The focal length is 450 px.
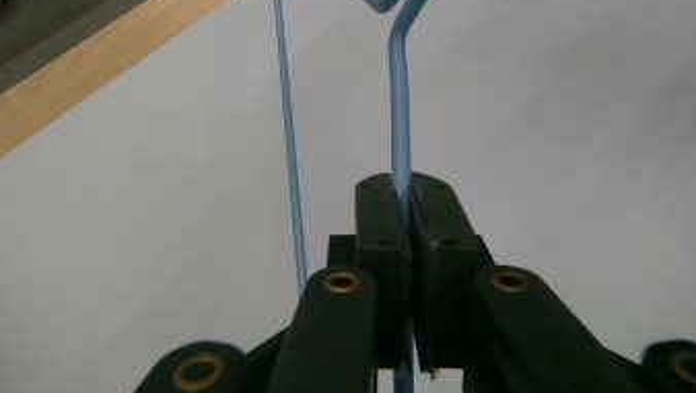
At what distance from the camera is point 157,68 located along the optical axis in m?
0.346

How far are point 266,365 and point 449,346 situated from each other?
0.032m

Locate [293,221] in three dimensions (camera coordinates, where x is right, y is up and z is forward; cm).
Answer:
(-3.3, -1.5, 26.9)

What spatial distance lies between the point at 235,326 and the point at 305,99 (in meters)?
0.160

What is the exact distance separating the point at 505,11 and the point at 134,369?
0.347 meters

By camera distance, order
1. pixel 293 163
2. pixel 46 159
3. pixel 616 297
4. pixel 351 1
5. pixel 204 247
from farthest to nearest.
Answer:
pixel 351 1 > pixel 46 159 > pixel 293 163 > pixel 204 247 > pixel 616 297

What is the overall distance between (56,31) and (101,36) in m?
1.211

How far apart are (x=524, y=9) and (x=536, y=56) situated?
0.171 feet

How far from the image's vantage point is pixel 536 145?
0.278 meters

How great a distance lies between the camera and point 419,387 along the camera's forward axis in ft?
0.714

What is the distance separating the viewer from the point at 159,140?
31.1cm

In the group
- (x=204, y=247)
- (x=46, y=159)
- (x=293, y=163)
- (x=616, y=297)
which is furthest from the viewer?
(x=46, y=159)

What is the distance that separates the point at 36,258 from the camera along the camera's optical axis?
0.276 m

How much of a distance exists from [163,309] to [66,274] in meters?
0.069

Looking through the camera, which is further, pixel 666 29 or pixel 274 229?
pixel 666 29

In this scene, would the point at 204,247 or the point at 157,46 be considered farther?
the point at 157,46

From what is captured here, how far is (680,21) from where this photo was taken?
0.316 m

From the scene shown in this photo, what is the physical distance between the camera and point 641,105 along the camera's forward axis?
0.933ft

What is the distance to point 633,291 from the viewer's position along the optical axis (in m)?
0.229

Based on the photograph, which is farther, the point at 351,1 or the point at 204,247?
the point at 351,1

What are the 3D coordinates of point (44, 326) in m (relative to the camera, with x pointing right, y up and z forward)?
(-0.170, -0.073, 0.253)

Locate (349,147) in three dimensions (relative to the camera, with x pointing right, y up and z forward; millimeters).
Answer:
(1, 32, 292)

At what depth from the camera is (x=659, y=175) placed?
25.9 centimetres
